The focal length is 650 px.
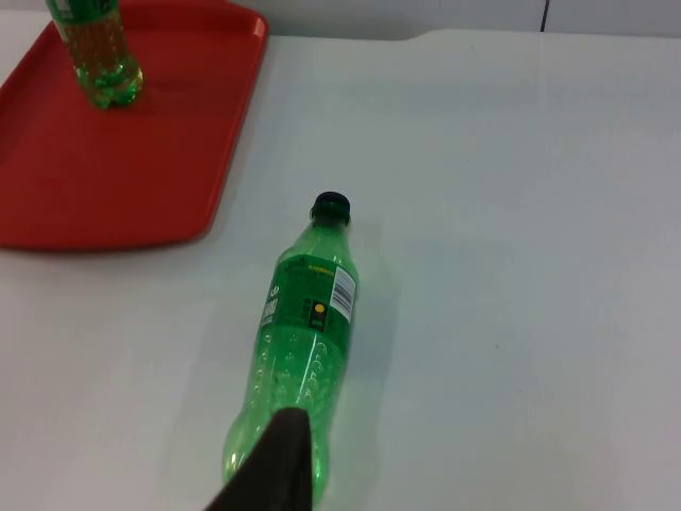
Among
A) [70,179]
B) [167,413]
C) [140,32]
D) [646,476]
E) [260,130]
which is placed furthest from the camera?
[140,32]

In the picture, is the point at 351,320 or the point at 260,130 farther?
the point at 260,130

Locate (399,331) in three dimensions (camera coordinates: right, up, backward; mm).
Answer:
(44, -42, -470)

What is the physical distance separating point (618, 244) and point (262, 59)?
0.41 m

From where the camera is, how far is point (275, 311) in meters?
0.41

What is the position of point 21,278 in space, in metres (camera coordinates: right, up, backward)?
(-0.252, -0.003, -0.520)

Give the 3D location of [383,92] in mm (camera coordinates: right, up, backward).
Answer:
(45, 185, -659)

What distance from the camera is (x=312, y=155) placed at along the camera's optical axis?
0.60 meters

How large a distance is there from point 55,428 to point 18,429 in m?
0.03

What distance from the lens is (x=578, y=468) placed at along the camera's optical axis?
39.9cm

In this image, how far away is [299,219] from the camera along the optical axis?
548 millimetres

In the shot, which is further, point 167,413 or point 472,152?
point 472,152

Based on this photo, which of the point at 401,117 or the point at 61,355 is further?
the point at 401,117

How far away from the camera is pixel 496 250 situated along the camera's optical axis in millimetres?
515

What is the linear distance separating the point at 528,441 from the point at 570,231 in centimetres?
19.2

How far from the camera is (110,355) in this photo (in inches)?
18.48

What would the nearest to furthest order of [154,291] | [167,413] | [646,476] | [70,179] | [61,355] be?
[646,476] → [167,413] → [61,355] → [154,291] → [70,179]

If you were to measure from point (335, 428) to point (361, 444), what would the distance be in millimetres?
20

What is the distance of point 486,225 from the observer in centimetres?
53.4

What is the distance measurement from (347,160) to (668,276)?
282mm

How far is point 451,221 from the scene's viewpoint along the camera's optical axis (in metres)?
0.54

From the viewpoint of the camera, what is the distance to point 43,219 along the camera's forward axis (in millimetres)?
557

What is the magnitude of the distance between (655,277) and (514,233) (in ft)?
0.35
